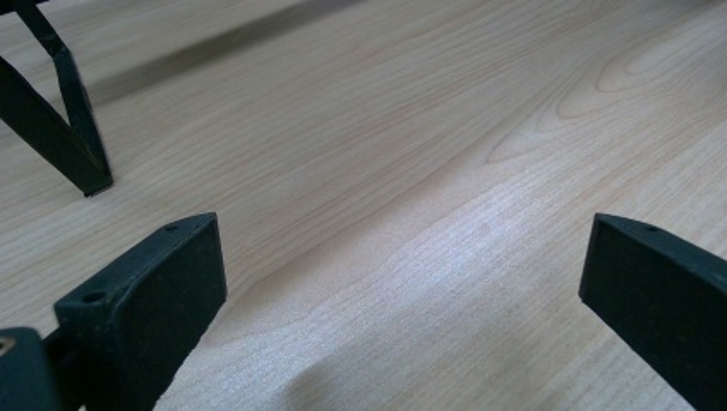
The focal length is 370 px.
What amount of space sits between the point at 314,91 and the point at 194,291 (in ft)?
0.509

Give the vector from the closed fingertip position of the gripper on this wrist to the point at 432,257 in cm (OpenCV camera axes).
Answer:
(1.5, 1.1, 2.0)

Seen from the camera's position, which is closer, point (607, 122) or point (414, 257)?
point (414, 257)

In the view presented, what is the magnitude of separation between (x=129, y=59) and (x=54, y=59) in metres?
0.062

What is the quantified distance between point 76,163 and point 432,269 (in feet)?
0.528

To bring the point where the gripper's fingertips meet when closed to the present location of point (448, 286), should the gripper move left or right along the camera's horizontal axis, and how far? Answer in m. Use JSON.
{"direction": "right", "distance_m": 0.019}

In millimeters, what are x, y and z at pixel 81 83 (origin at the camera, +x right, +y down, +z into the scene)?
(-193, -84, 252)

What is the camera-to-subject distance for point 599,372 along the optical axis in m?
0.103

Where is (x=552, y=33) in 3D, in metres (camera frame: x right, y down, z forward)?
(0.113, -0.103, 0.220)

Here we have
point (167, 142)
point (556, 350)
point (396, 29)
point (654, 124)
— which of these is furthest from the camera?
point (396, 29)

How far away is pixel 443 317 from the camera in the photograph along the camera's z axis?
11.9cm

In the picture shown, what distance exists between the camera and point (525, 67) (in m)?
0.201

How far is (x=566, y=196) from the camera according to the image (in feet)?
0.467

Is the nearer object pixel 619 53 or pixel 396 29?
pixel 619 53

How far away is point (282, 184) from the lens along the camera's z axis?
166mm

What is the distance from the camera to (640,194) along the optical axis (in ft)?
0.455

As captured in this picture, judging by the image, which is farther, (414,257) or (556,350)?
(414,257)

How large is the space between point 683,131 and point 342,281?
157 millimetres

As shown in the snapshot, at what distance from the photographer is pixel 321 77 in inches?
8.67

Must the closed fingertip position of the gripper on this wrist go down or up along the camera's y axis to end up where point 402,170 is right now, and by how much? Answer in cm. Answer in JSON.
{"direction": "up", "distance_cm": 2.3}

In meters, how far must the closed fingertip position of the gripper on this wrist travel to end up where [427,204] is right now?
0.040

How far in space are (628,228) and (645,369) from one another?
5.2cm

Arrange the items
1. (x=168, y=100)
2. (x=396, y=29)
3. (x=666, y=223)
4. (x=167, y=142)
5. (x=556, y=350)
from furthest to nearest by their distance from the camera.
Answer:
1. (x=396, y=29)
2. (x=168, y=100)
3. (x=167, y=142)
4. (x=666, y=223)
5. (x=556, y=350)

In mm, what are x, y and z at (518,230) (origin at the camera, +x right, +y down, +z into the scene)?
(56, 9, 136)

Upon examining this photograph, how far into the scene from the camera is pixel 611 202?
13.8 centimetres

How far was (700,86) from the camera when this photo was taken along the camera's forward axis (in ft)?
0.568

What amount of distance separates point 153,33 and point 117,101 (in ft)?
0.316
